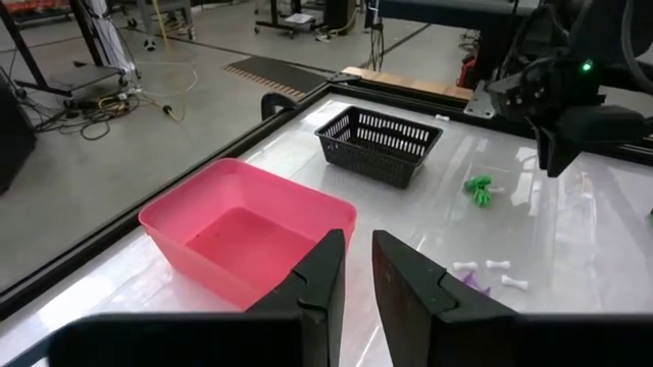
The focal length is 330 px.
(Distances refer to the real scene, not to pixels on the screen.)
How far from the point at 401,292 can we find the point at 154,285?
32.7cm

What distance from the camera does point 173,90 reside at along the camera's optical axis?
2.883 metres

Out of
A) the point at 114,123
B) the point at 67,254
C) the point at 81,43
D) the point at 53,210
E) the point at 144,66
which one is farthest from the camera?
the point at 81,43

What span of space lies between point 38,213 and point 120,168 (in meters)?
0.457

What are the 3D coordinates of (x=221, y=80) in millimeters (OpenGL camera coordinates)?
(-1006, 997, -3080)

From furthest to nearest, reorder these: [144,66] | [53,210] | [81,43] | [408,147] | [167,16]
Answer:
[167,16] → [81,43] → [144,66] → [53,210] → [408,147]

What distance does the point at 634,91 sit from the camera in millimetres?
731

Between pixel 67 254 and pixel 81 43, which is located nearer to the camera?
pixel 67 254

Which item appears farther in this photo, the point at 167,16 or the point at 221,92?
the point at 167,16

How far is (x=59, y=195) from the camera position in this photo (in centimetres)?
176.9

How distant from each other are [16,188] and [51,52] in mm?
2411

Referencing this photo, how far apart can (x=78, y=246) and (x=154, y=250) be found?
0.250 ft

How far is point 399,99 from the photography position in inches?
25.83

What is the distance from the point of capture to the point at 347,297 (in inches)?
12.64

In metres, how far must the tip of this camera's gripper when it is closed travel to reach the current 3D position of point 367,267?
0.250

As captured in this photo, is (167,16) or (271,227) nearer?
(271,227)

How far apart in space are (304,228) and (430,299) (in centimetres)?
32.0

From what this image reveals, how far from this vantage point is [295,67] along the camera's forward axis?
10.892 feet

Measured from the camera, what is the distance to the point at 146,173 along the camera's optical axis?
1923 millimetres

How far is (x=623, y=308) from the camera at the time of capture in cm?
31.0

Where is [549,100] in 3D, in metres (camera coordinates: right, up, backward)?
(0.235, 0.092, -0.349)

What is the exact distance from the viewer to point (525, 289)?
1.069 feet

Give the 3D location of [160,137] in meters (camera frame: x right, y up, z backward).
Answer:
(-1.156, 0.339, -2.252)

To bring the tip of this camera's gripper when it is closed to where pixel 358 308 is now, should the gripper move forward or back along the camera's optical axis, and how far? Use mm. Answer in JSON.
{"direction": "forward", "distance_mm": 202}

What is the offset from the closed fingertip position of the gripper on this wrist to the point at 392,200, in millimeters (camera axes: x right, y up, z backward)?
(72, 1, -326)

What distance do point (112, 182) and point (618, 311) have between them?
216.6cm

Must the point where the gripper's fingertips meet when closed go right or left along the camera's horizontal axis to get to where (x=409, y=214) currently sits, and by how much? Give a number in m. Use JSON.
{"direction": "right", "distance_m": 0.090}
